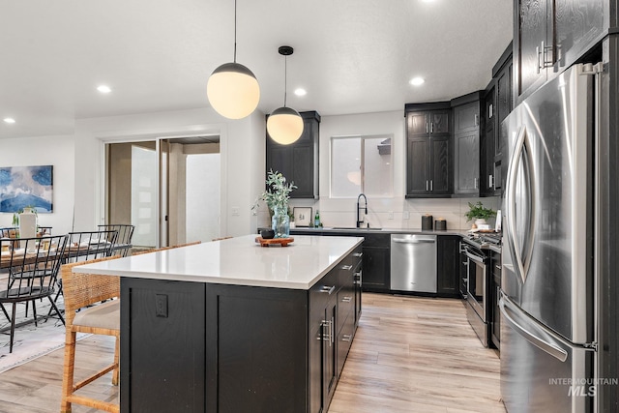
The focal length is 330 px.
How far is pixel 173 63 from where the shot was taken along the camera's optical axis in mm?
3389

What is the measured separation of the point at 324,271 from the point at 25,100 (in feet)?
17.3

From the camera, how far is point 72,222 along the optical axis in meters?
6.75

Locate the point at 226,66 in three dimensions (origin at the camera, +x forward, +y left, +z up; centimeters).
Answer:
(205, 51, 87)

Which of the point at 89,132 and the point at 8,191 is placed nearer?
the point at 89,132

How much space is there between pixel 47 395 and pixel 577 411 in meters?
2.78

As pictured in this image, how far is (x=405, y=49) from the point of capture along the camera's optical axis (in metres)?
3.09

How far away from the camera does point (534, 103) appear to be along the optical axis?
145 centimetres

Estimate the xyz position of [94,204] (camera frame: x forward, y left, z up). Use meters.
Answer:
(5.45, 3.55, 0.03)

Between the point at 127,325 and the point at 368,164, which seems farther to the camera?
the point at 368,164

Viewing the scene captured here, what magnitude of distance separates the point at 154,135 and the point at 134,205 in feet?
4.15

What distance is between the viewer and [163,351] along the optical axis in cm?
160

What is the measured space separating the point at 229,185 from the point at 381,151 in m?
2.43

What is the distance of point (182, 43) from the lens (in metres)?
2.96

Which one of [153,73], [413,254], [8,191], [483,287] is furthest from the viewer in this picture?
[8,191]

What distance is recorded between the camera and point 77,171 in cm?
548

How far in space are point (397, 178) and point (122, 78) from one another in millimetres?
3879

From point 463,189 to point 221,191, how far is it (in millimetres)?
3410

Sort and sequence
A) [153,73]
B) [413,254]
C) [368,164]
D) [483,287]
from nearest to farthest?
[483,287] → [153,73] → [413,254] → [368,164]

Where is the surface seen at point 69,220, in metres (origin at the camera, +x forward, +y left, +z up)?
(6.74, 4.90, -0.28)

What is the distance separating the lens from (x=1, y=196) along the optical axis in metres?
7.16

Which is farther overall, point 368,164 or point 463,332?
point 368,164

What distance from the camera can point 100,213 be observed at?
18.1 feet
